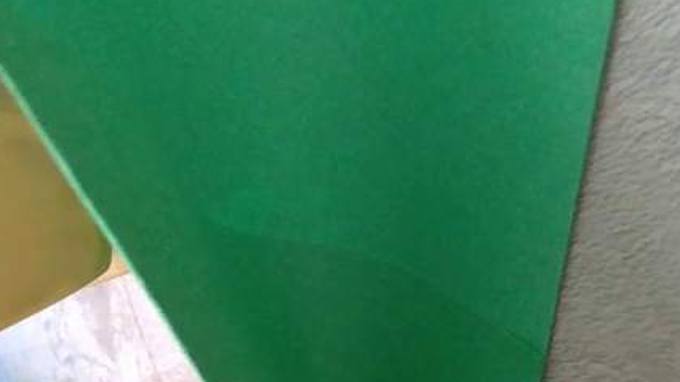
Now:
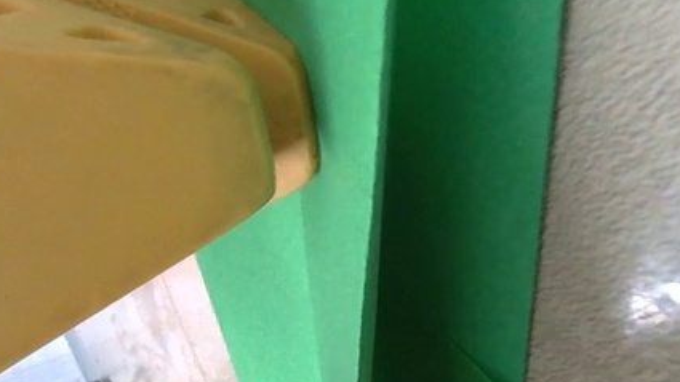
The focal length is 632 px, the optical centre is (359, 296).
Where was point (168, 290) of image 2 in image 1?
[129, 295]
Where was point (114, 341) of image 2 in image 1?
[44, 349]
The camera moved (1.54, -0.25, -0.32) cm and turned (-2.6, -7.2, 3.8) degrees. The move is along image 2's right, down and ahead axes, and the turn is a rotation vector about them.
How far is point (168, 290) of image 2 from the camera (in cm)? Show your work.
In image 1: (129, 295)
Lens distortion: small
With the camera's turn undone = (129, 295) rotated by (2.6, 7.2, -3.8) degrees = (215, 279)
Disparity in x = 215 - 168 = 47 px
Pixels from centre = 215 - 359 = -144 px
Depth = (focal length * move right - pixels from centre * move ahead) / disparity = (632 * 1.54 - (-144) * (-0.32)) / 47 = (973.28 - 46.08) / 47 = 927.2 / 47 = 19.7 cm
